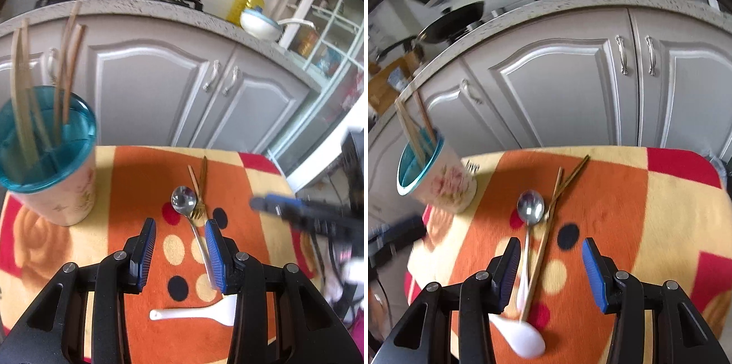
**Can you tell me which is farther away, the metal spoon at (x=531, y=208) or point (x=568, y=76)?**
Point (x=568, y=76).

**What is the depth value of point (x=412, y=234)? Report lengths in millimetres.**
110 mm.

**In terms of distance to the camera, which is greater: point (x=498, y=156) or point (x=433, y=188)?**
Point (x=498, y=156).

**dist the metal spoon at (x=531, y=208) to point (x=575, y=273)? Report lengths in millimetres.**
100 mm.

